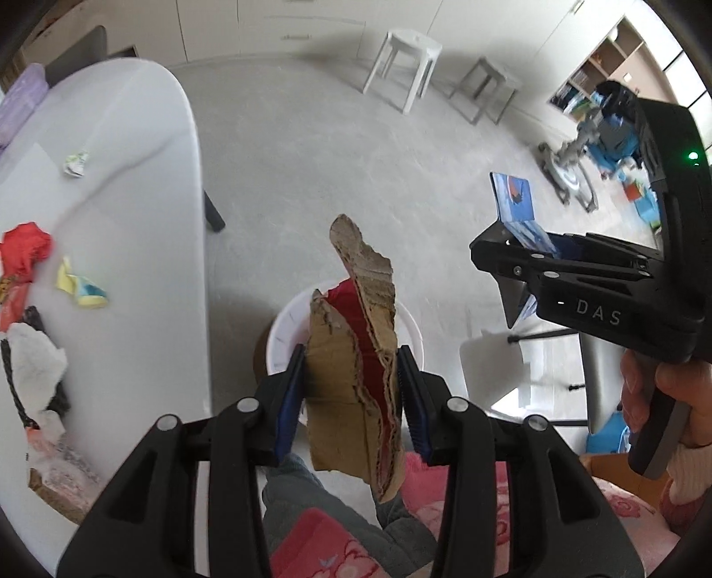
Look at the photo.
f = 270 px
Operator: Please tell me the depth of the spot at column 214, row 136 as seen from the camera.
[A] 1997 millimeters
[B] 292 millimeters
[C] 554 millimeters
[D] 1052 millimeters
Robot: D
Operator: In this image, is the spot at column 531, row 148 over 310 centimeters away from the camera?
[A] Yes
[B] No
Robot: B
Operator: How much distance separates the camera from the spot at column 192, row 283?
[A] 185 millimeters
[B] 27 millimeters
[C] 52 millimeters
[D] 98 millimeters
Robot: A
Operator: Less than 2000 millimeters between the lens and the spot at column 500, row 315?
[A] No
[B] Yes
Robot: B
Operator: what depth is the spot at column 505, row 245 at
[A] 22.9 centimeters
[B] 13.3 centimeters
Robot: B
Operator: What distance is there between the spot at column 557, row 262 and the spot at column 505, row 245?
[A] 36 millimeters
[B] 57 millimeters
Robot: A
